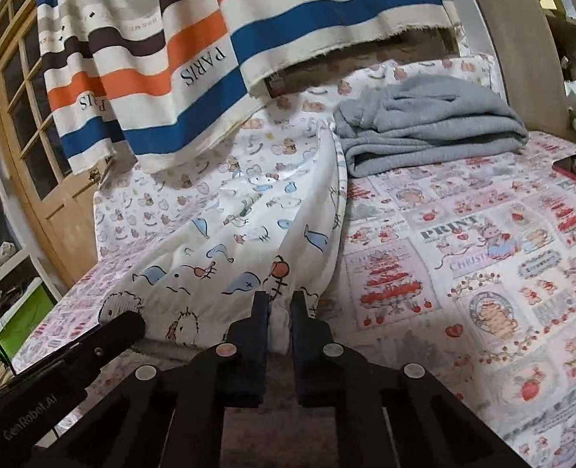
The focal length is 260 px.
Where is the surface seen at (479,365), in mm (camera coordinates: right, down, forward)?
(94, 64, 91)

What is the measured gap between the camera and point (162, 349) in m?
0.14

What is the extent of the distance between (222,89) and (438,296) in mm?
532

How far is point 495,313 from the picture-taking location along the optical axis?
110mm

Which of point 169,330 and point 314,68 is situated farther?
point 314,68

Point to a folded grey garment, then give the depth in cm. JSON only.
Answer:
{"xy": [427, 129], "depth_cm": 28.9}

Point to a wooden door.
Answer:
[25, 134]

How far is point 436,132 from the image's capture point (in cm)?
28.4

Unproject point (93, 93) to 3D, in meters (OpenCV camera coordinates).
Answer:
(-0.474, -0.344, 0.447)

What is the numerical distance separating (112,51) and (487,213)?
26.84 inches

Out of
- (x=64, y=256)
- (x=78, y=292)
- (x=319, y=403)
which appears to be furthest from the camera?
(x=64, y=256)

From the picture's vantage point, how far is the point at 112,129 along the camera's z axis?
1.700 ft

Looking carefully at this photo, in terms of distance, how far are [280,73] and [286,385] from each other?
57.8 cm

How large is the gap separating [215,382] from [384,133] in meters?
0.35

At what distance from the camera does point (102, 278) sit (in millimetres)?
383

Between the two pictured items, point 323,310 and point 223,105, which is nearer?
point 323,310

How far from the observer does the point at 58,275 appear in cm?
99.7

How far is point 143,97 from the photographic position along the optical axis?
0.42m

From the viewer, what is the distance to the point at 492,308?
11.4 cm
